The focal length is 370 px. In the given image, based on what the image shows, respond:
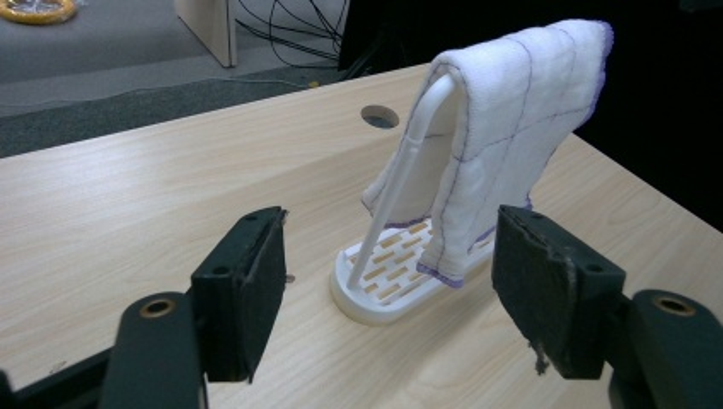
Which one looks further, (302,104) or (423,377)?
(302,104)

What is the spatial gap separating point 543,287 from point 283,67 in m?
1.757

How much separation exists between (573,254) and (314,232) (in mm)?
263

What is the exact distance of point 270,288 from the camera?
0.277 ft

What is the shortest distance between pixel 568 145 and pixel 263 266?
0.530m

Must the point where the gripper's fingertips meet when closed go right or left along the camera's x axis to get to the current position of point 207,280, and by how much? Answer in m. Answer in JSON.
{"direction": "left", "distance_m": 0.037}

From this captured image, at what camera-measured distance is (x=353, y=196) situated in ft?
1.180

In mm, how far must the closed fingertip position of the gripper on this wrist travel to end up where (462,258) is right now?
101

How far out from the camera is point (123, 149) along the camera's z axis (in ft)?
1.124

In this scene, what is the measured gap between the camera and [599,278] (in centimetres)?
6.5

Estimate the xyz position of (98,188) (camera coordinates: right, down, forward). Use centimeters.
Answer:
(-22.0, -1.4, 30.7)

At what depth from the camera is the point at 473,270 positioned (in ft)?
1.075

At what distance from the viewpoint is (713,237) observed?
0.431m

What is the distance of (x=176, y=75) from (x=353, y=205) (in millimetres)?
1438

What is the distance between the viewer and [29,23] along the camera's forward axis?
4.911 feet

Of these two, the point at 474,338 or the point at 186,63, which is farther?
the point at 186,63

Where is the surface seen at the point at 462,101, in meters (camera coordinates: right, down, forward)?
(0.040, -0.041, 0.147)

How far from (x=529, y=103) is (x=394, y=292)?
167 millimetres

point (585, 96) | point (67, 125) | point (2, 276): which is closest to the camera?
point (585, 96)

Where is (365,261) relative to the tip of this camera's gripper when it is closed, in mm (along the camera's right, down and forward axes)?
(-7, 28, 120)

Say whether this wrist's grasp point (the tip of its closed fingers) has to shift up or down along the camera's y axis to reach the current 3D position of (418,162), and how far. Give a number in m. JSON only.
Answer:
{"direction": "up", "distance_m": 0.028}

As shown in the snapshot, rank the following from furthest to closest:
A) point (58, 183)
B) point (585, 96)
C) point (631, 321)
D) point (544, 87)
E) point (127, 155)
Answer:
point (127, 155)
point (58, 183)
point (585, 96)
point (544, 87)
point (631, 321)

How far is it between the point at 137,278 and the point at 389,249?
190 millimetres

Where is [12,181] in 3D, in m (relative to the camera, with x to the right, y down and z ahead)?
(-0.281, -0.019, 0.296)

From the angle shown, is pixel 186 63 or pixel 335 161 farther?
pixel 186 63

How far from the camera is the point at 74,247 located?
0.268 m

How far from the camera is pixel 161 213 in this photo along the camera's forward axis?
30.2cm
